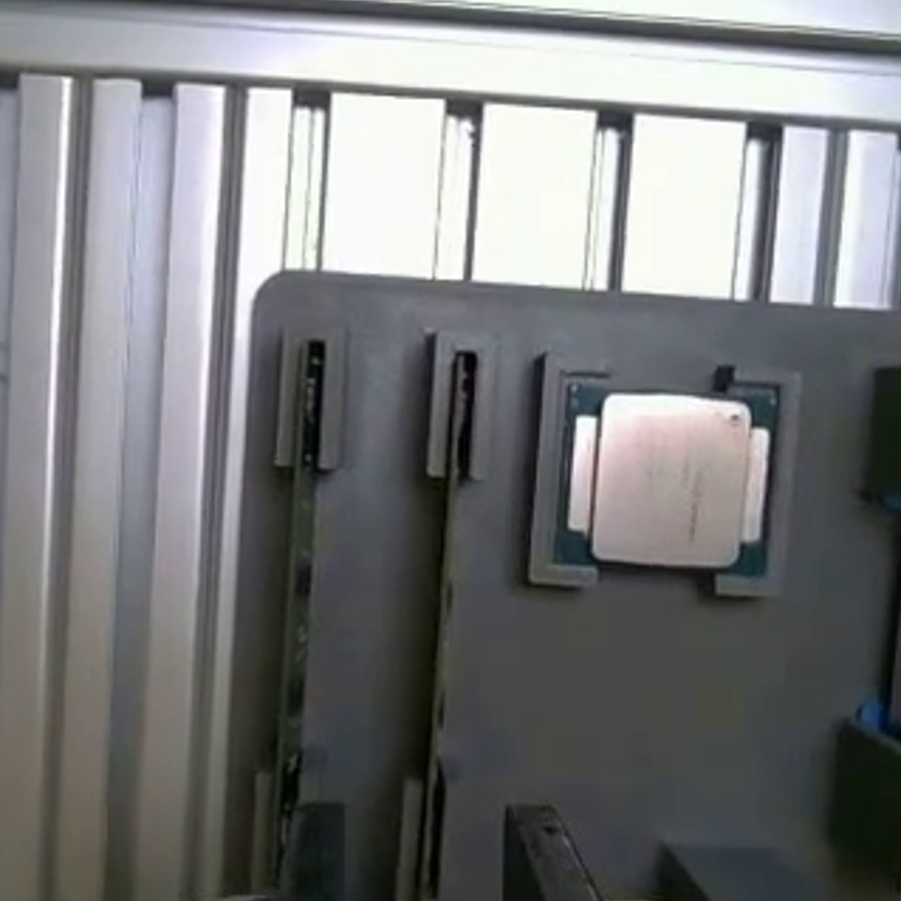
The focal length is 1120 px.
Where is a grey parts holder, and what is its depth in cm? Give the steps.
Pixel: (653, 704)
Opposite edges: (237, 637), (880, 680)
Span in the image = sqrt((880 - 237)**2 + (680 - 637)**2) = 644 px
Physical span ~ 17.1 cm
Depth = focal length * physical span / span in the image = 1120 * 17.1 / 644 = 29.7 cm
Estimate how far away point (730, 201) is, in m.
0.291
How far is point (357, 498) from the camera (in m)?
0.288
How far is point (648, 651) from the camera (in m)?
0.291
